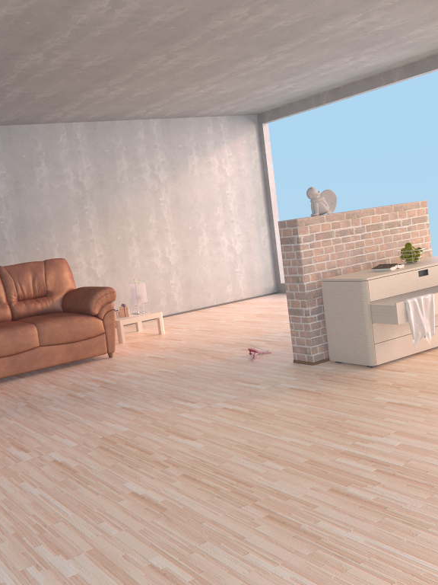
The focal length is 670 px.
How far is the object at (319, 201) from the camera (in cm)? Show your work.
Edge pixels: (307, 197), (336, 197)
True size ≈ 21.5 cm
Apparent size = 336 - 307 = 29 px
Depth = focal length * true size / apparent size = 670 * 21.5 / 29 = 496.7 cm
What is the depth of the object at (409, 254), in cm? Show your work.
Edge pixels: (399, 253), (422, 253)
True size ≈ 17.1 cm
Apparent size = 422 - 399 = 23 px
Depth = focal length * true size / apparent size = 670 * 17.1 / 23 = 498.1 cm
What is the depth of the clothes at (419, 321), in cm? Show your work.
Edge pixels: (418, 296), (428, 344)
True size ≈ 32.5 cm
Apparent size = sqrt((428 - 418)^2 + (344 - 296)^2) = 49 px
Depth = focal length * true size / apparent size = 670 * 32.5 / 49 = 444.4 cm
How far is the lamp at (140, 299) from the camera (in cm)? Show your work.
Edge pixels: (137, 280), (141, 314)
True size ≈ 36.3 cm
Apparent size = sqrt((141 - 137)^2 + (314 - 280)^2) = 34 px
Depth = focal length * true size / apparent size = 670 * 36.3 / 34 = 715.3 cm
